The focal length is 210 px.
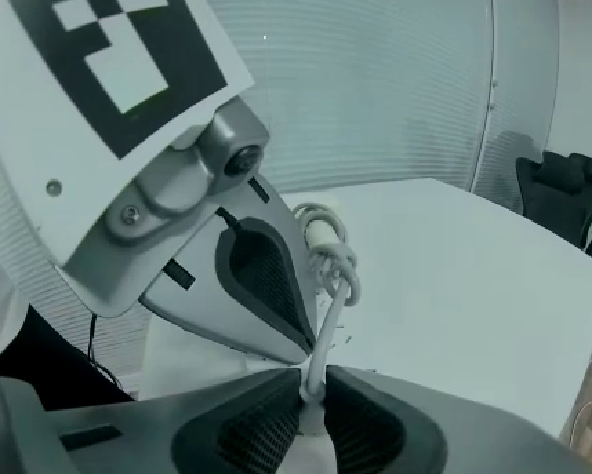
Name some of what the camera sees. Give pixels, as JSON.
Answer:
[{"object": "plug", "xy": [312, 403]}]

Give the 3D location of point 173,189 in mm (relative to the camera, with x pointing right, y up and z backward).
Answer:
(-54, 22, -87)

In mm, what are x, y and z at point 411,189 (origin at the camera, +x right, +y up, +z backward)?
(330, 145, -545)

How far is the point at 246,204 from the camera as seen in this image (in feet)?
0.40

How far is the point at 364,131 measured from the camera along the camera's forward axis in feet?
1.91

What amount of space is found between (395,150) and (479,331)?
0.64 m

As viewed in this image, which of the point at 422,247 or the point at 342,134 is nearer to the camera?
the point at 422,247

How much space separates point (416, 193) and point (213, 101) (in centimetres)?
56.4

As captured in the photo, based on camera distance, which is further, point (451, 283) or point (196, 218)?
point (451, 283)

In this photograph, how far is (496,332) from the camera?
0.474ft

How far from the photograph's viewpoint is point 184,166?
0.09 m

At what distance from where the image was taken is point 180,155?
89mm

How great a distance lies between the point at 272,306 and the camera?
5.41 inches

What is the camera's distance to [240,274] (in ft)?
0.48

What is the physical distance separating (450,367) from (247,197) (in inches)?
8.34

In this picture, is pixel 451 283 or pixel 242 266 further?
pixel 451 283

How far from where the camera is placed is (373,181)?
66.8 cm

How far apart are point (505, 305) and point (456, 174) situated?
0.83 meters
